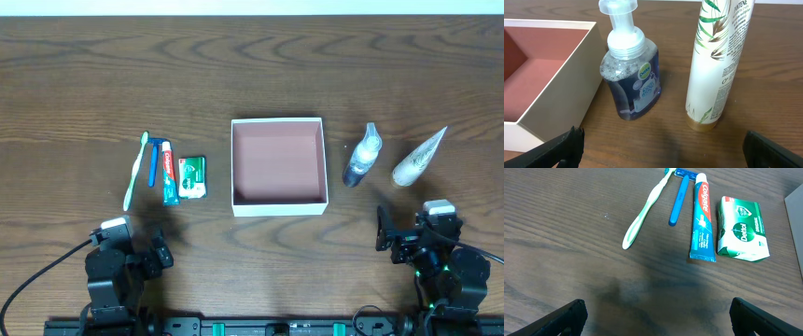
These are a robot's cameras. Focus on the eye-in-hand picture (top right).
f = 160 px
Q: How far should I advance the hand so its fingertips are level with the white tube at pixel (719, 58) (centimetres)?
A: around 6.3 centimetres
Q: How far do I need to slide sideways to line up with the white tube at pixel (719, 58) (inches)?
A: right 1.9 inches
